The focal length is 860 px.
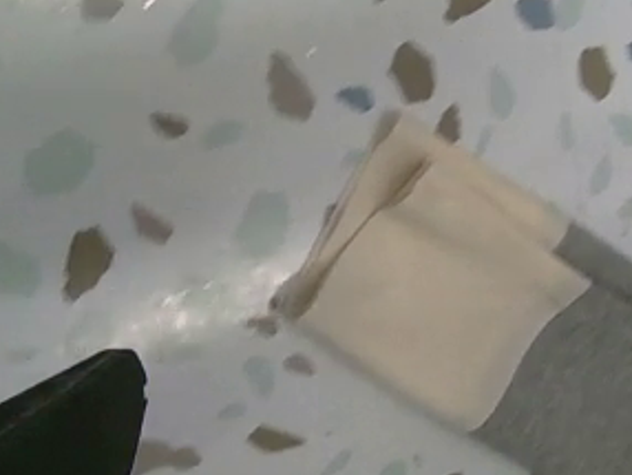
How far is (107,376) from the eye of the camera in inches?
5.34

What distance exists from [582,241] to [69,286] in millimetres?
171

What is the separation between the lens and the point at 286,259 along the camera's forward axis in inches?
10.35

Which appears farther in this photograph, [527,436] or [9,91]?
[527,436]

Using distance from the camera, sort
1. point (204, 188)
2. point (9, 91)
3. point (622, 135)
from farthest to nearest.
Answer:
point (622, 135) > point (204, 188) > point (9, 91)

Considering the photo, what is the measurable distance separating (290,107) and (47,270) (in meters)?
0.080

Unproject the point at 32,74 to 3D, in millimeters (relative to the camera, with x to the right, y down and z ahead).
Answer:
(-72, -42, 231)

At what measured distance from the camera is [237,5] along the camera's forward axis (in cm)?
24.5

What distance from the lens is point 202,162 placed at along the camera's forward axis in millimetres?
250

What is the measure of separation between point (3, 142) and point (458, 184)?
0.440 feet

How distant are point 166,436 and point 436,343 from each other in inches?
3.54

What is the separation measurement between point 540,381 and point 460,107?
0.340 ft

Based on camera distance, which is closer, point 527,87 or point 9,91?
point 9,91

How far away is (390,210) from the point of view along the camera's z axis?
0.892 ft

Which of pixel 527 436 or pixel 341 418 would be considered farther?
pixel 527 436

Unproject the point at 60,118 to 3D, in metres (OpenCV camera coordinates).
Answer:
(-0.066, -0.031, 0.235)

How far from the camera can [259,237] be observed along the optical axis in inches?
10.20

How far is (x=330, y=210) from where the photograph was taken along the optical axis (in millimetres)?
265

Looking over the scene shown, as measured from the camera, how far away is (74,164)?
23.8 centimetres

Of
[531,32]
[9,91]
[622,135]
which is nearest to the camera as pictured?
[9,91]

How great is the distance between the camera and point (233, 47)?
9.72 inches

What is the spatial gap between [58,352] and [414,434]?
116 mm

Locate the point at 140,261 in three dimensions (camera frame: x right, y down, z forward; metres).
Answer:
(-0.048, 0.007, 0.249)
